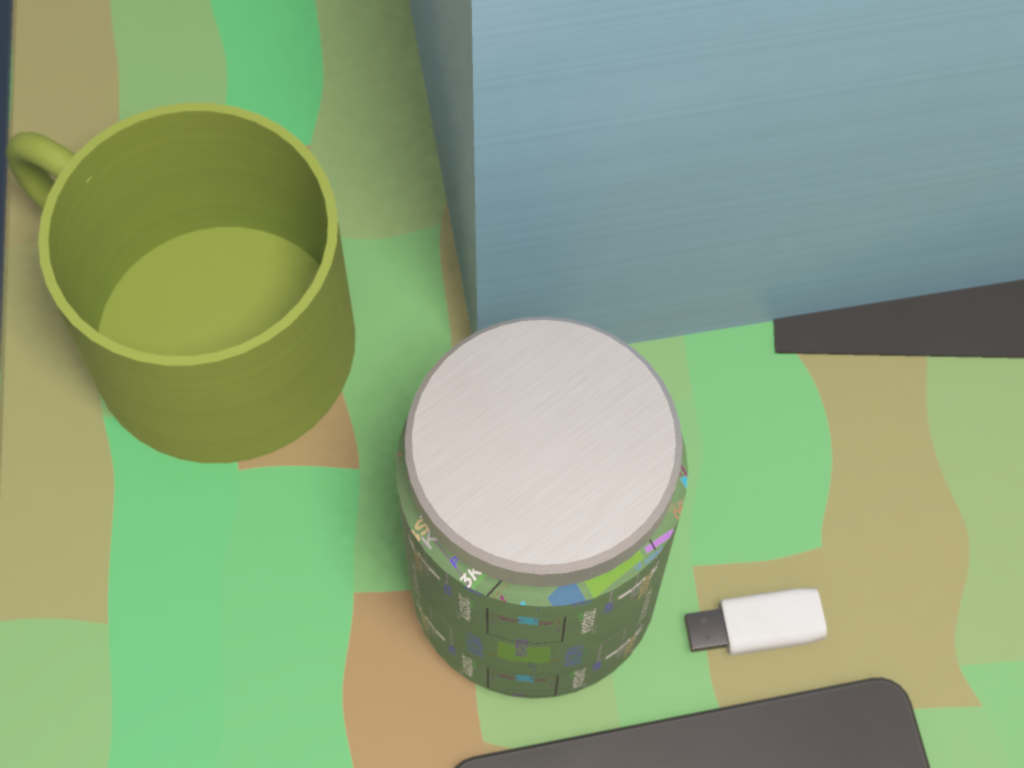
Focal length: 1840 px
### The jar at x=539, y=503 to the plug at x=758, y=622, how far?
roughly 13.7 cm

### what is distance between the mug at x=197, y=276 and the spot at pixel x=241, y=6
roughly 11.7 cm

### Which has more distance from the camera: the mug at x=197, y=276 or the jar at x=539, y=503?
the mug

### How far does the spot at pixel x=387, y=700 lie from the point of view of this shot?
roughly 58.9 cm

### How far into the scene is the plug at x=758, y=622, counting from the camera?
roughly 58.9 cm

### Depth ordering question: the spot at pixel x=606, y=414 in front of the spot at pixel x=206, y=426 relative to the camera?
yes

